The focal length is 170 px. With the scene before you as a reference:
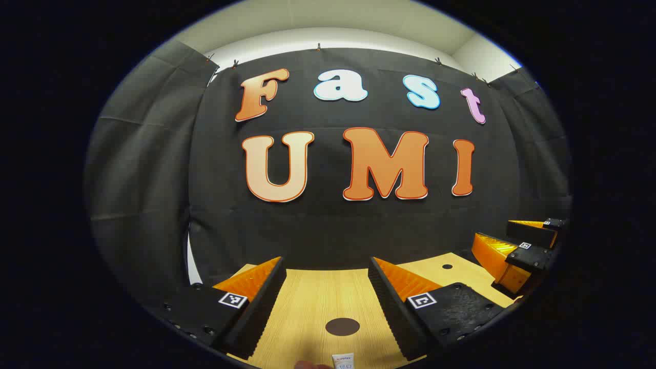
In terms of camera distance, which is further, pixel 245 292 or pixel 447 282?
pixel 447 282

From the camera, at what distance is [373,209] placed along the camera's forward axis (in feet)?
2.247

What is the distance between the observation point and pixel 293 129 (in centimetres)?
66.4

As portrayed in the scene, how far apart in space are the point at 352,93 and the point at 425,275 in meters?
1.031

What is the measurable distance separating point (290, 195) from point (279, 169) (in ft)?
0.434

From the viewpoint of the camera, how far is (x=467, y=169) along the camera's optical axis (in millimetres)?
668

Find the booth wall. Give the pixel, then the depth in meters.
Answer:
(328, 225), 0.692 meters

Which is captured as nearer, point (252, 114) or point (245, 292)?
point (245, 292)

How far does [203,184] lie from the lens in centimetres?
62.6

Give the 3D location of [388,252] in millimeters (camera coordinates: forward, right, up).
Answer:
(697, 295, -355)

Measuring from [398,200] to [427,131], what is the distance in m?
0.420

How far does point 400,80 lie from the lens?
65.8cm

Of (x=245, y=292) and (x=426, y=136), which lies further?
(x=426, y=136)

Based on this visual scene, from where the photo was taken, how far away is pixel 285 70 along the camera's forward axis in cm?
67.3

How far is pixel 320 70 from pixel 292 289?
119.1 cm

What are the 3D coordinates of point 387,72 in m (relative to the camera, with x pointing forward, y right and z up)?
(0.655, 0.340, 0.733)

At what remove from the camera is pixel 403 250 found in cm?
69.7

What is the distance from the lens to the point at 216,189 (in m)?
0.667
